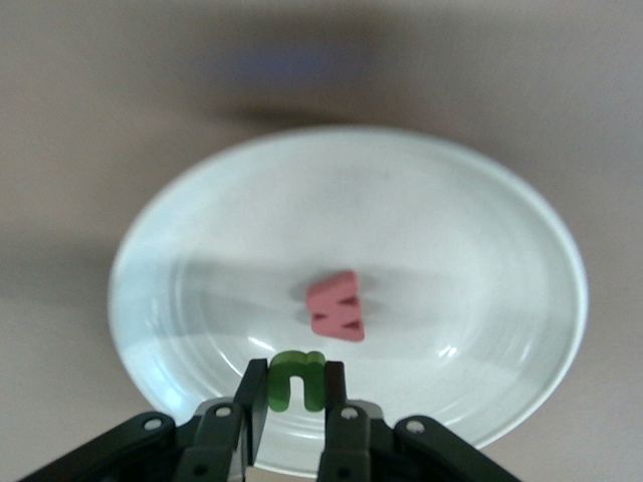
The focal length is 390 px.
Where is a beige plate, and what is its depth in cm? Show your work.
Position in the image: (201, 231)
Endpoints: (115, 262), (586, 302)
Size in pixels = √((586 - 115)² + (302 - 262)²) = 473 px
Physical size ≈ 18.5 cm
Distance = focal length · physical size / size in pixels = 390 · 18.5 / 473 = 15.3 cm
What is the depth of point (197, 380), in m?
0.200
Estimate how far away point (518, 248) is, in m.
0.157
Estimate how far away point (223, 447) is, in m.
0.097
